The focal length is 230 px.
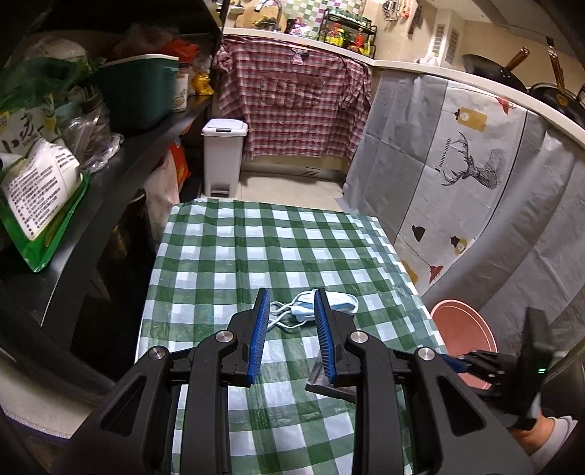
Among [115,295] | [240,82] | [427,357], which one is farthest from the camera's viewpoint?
[240,82]

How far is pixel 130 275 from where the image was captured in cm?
45.8

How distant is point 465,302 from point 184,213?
0.753 m

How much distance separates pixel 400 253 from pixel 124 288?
0.926 m

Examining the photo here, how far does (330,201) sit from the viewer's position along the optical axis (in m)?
1.231

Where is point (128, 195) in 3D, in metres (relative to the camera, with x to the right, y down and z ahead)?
(-0.214, -0.055, 0.231)

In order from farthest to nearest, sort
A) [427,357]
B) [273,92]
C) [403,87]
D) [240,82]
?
[273,92] → [240,82] → [403,87] → [427,357]

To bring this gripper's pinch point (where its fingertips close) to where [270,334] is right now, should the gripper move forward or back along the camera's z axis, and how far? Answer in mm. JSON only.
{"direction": "forward", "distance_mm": 143}

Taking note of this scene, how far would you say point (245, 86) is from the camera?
34.59 inches

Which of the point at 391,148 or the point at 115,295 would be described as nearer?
the point at 115,295

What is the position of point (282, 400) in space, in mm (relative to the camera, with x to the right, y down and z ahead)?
(-13, 186, 209)

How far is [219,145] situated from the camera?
0.858 m

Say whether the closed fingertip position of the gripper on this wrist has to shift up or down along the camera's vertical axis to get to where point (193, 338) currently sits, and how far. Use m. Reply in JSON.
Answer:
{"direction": "down", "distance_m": 0.092}

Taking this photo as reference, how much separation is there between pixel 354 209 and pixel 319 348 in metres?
0.989

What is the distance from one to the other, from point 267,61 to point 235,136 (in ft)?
1.416

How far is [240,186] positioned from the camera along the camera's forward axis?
3.815ft

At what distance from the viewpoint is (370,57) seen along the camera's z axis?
3.785 feet

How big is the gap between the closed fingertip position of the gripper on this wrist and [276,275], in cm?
22.6

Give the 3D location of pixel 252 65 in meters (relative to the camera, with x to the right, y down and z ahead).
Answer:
(-0.191, -0.811, 0.821)

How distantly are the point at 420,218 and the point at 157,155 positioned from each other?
802mm

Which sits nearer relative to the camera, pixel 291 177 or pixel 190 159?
pixel 190 159

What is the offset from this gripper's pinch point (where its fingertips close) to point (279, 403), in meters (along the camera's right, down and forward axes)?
(-0.015, 0.154, 0.074)

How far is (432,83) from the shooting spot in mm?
562

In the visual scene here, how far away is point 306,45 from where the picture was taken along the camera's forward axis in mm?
797

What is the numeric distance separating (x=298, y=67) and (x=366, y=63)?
379 mm

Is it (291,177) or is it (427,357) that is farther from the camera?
(291,177)

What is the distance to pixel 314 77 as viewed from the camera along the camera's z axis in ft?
3.003
